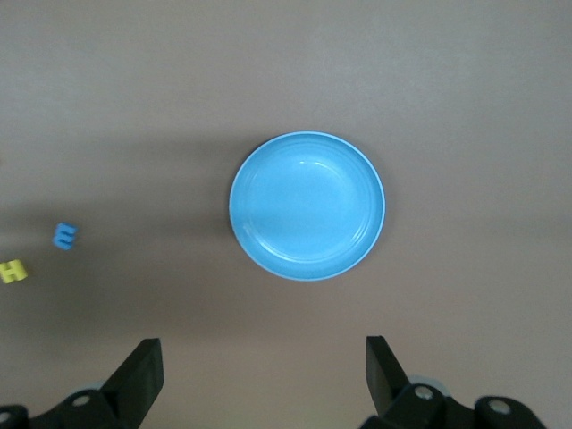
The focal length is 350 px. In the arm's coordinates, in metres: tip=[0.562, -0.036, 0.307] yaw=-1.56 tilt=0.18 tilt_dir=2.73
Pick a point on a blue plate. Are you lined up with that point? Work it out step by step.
Blue plate: at (307, 205)
Going straight down, the gripper lands at: (294, 197)
Gap right in the image ≈ 0.016 m
Gap up in the image ≈ -0.009 m
Image right, in the arm's axes = (cos(yaw), sin(yaw)) = (cos(-1.56), sin(-1.56)) = (0.011, -1.000)
Image up, in the arm's axes = (-sin(yaw), cos(yaw)) = (1.000, 0.011)
Move = gap right · image right + gap up · image up = 0.016 · (0.011, -1.000) + (-0.009) · (1.000, 0.011) = (-0.009, -0.016) m
Target = tip + move = (0.562, -0.036) + (-0.009, -0.016) = (0.553, -0.052) m
Distance to move = √((-0.009)² + (-0.016)²) = 0.018 m
Lined up (within 0.02 m)? 0.018 < 0.02, so yes
